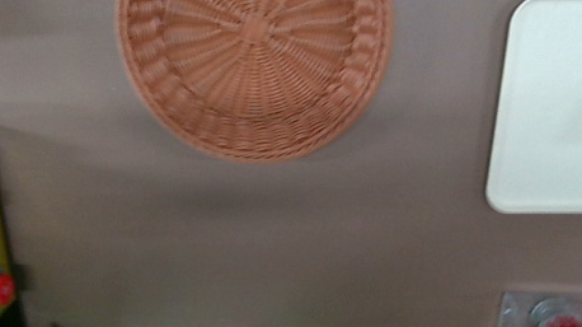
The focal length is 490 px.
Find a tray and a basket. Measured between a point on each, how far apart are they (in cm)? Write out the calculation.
Tray: pixel (559, 121), depth ≈ 60.1 cm
Basket: pixel (256, 15), depth ≈ 55.9 cm
Gap in the image plane ≈ 38.7 cm
Depth gap = 60.1 - 55.9 = 4.2 cm
Distance = √(gap in the image plane² + depth gap²) = √(38.7² + 4.2²) = 38.9 cm
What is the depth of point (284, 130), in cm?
58.8
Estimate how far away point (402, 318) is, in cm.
71.3
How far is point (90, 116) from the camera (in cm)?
62.2
